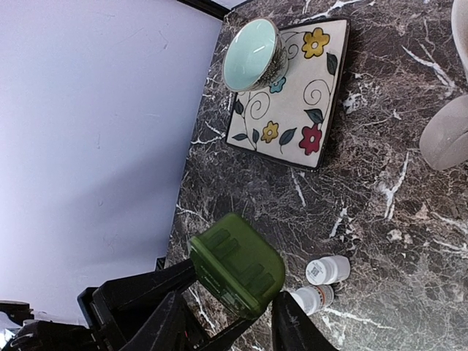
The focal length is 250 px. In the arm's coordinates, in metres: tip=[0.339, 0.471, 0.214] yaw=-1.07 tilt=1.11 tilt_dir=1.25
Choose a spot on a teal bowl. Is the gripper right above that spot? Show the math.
Teal bowl: pixel (256, 60)
Going straight down, the gripper lands at: (233, 302)
Offset right in the image ≈ -0.130 m (measured parallel to the ground, though from here the point appears right of the landing spot)
Offset up in the image ≈ 0.291 m
Image right, in the arm's axes = (cos(yaw), sin(yaw)) = (cos(-1.07), sin(-1.07)) = (0.480, -0.877)
Image up, in the arm's axes = (-sin(yaw), cos(yaw)) = (0.877, 0.480)
Move = offset right × image right + offset up × image up = -0.130 × (0.480, -0.877) + 0.291 × (0.877, 0.480) = (0.193, 0.254) m
Target = tip + move = (0.339, 0.471) + (0.193, 0.254) = (0.532, 0.725) m
Distance to move = √(0.193² + 0.254²) = 0.319 m
Lined up (within 0.02 m)? 0.319 ≥ 0.02, so no
